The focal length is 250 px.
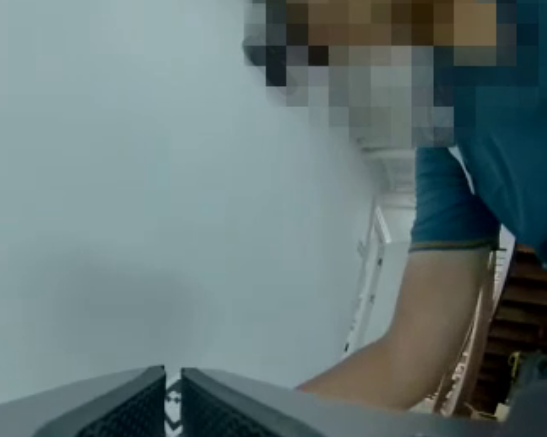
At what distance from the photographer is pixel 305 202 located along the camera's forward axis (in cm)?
123.9

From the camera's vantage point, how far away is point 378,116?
1.74 m

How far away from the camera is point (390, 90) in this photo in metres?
1.53

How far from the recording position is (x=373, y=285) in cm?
274.4

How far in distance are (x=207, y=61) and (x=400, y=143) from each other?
5.240 ft

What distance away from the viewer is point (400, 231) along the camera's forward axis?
296.1 cm

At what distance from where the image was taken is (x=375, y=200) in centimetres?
238.4

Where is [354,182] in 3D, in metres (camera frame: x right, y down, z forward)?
(0.564, -0.249, 1.872)

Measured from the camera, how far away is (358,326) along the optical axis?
8.403ft

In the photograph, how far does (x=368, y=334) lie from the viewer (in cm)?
249.5

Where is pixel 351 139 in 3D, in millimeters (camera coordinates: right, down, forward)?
(551, -536, 1850)

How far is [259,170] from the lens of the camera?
945mm

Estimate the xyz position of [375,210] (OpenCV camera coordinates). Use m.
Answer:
(0.903, -0.073, 2.399)

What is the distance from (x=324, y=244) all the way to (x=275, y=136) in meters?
0.66
